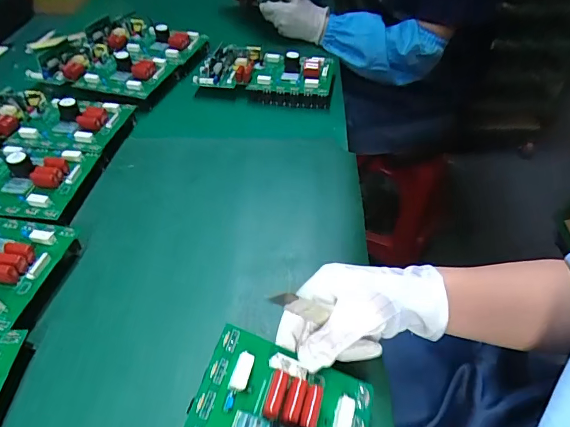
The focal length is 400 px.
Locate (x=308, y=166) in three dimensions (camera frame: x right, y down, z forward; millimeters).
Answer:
(33, -65, 557)

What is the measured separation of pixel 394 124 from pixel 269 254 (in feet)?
1.838

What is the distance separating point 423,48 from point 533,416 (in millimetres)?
644

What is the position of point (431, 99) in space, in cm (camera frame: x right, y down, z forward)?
(32.4, -25.1, 88.6)

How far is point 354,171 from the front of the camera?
545 mm

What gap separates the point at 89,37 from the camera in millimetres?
731

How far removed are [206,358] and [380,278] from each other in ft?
0.592

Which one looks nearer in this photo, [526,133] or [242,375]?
[242,375]

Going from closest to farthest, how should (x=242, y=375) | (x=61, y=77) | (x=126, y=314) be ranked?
(x=242, y=375) → (x=126, y=314) → (x=61, y=77)

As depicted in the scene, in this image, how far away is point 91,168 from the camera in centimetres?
52.0

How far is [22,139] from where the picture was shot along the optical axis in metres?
0.531

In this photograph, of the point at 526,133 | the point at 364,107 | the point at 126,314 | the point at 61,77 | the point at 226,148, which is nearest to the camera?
the point at 126,314

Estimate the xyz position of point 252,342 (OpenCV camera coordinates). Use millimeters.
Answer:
(-24, 96, 297)

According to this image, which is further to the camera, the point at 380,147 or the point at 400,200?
the point at 400,200

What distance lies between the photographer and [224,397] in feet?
0.890

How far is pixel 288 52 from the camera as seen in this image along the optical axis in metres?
0.662

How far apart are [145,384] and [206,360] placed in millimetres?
58

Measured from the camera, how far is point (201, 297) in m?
0.412

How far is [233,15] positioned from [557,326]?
868mm

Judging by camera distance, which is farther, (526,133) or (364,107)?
(526,133)

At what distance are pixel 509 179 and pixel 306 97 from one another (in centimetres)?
131.2

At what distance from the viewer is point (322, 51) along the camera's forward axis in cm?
81.5

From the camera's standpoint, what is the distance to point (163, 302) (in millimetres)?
408
